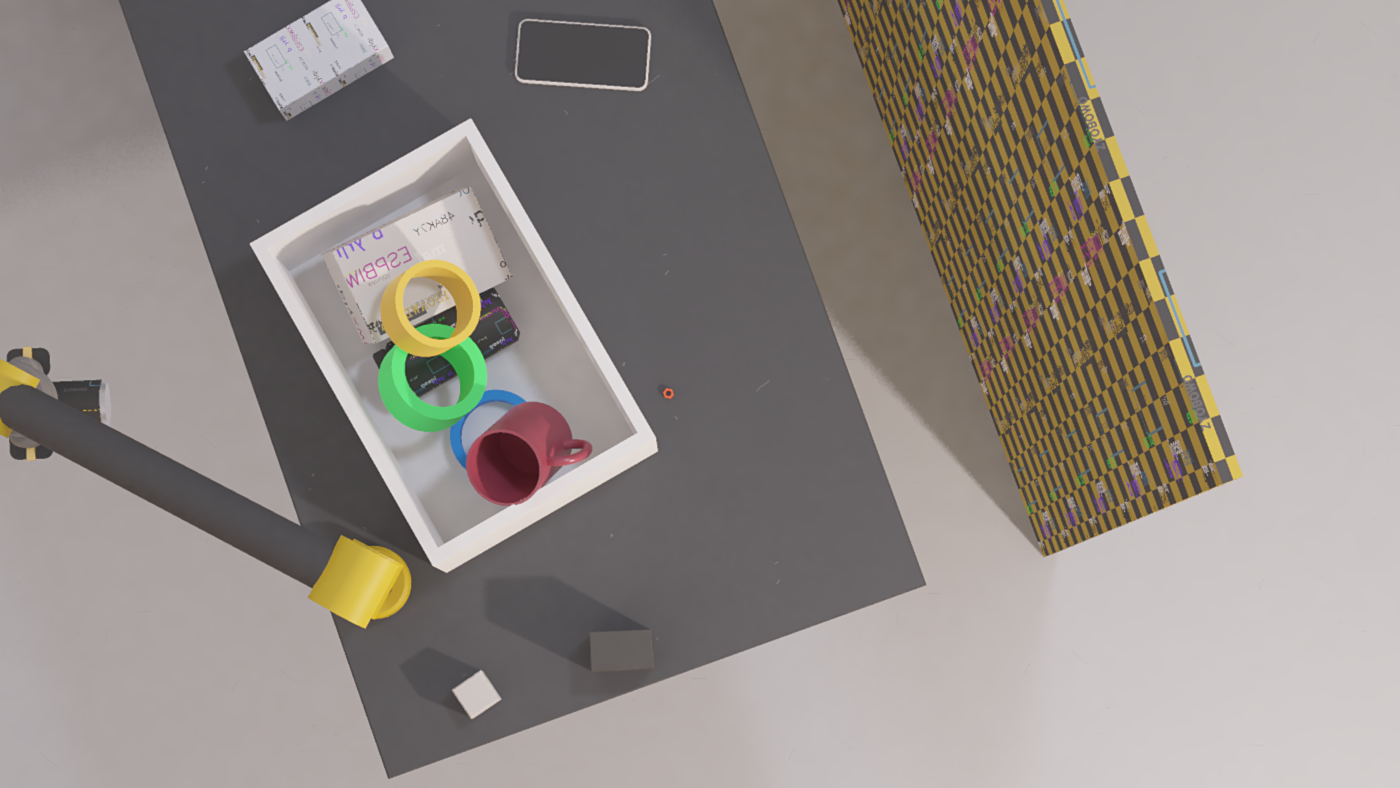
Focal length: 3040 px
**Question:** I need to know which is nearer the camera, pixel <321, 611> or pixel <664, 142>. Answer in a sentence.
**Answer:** Depth-wise, of pixel <321, 611> and pixel <664, 142>, the nearer is pixel <664, 142>.

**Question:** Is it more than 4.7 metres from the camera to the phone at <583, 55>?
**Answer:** No.

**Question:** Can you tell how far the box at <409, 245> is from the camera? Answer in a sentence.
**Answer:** From the lens, the box at <409, 245> is about 3.17 metres away.

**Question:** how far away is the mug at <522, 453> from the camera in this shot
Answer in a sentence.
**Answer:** The range from the camera to the mug at <522, 453> is 3.18 metres.

